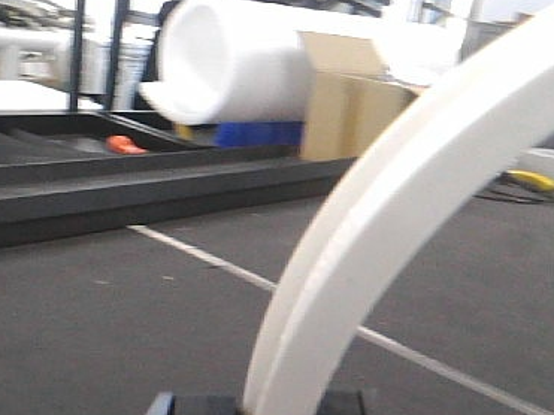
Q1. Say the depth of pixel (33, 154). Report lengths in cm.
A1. 152.5 centimetres

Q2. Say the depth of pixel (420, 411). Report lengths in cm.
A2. 79.9 centimetres

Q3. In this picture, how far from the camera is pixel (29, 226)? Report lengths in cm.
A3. 108.8 centimetres

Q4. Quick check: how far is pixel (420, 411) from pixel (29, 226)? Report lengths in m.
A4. 0.627 metres

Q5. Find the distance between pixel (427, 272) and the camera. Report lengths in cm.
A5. 121.8 centimetres

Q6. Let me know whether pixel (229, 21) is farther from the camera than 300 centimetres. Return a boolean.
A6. false

